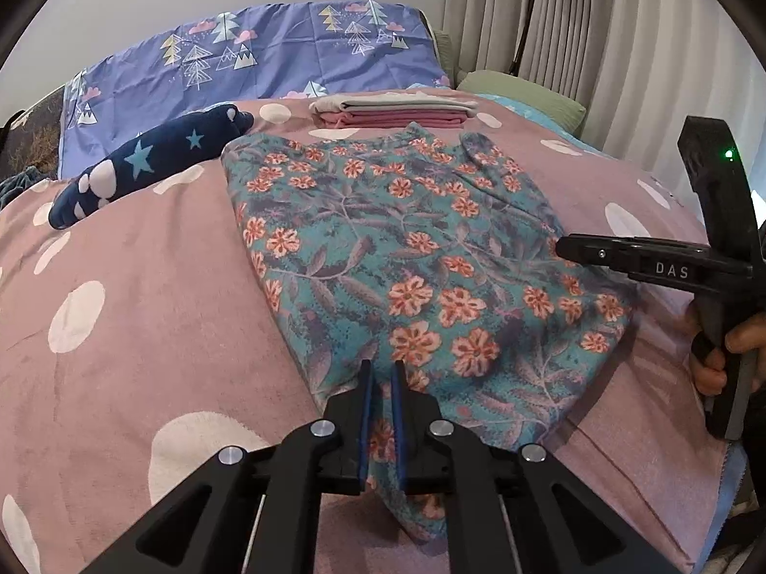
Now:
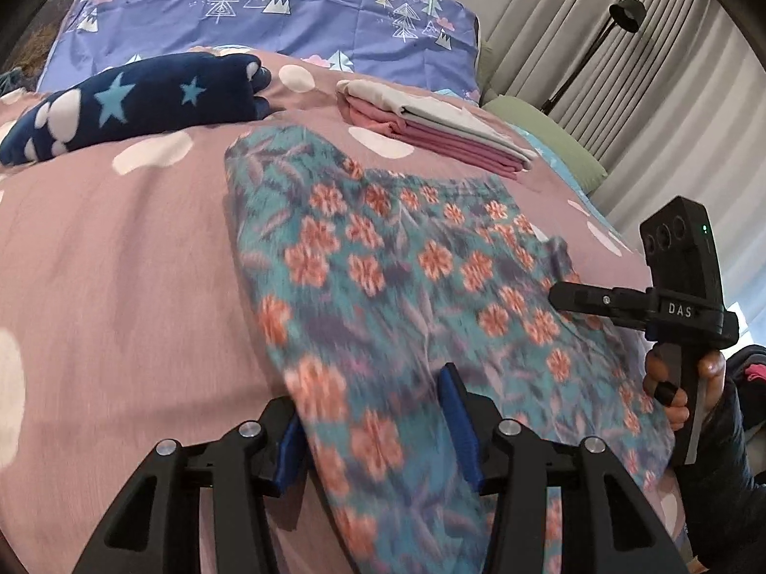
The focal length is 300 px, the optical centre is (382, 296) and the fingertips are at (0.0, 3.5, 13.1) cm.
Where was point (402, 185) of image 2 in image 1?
[334, 145]
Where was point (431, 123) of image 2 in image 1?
[372, 108]
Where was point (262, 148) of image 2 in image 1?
[237, 146]
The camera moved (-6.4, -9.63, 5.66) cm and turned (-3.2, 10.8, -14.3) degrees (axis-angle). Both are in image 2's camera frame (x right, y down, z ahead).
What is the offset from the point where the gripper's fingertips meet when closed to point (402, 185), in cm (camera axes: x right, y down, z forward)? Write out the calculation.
Match in image 1: (334, 145)
Lens distortion: large, but it has little effect on this depth
With the camera's turn undone = (334, 145) rotated by (3.2, -10.8, 14.3) degrees = (316, 102)
Shift in x = 316 − 402 = -86 px
Pixels from centre = 316 − 382 = -66 px
Depth = (focal length × move right − pixels from centre × move ahead) ÷ shift = (300 × (-6.4) − (-66) × 5.66) ÷ (-86) = (-1920 − (-373.56)) ÷ (-86) = -1546.44 ÷ (-86) = 18.0 cm
Right of the camera ≈ 1.3 cm
Down from the camera ≈ -7.1 cm
Offset = (right, down, depth) − fingertips = (1.3, -7.1, 18.0) − (0.0, 3.5, 13.1) = (1.3, -10.6, 4.9) cm
Between the fingers? no
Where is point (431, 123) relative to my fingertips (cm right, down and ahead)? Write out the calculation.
Match in image 1: (372, 108)
Lens distortion: large, but it has little effect on this depth
With the camera's turn undone = (372, 108) rotated by (3.2, -10.8, 14.3) degrees = (365, 78)
Shift in x = 365 − 431 = -66 px
Pixels from centre = 365 − 382 = -17 px
Depth = (focal length × move right − pixels from centre × move ahead) ÷ shift = (300 × (-6.4) − (-17) × 5.66) ÷ (-66) = (-1920 − (-96.22)) ÷ (-66) = -1823.78 ÷ (-66) = 27.6 cm
Right of the camera ≈ 5.2 cm
Down from the camera ≈ -18.3 cm
Offset = (right, down, depth) − fingertips = (5.2, -18.3, 27.6) − (0.0, 3.5, 13.1) = (5.2, -21.8, 14.5) cm
Between the fingers? no
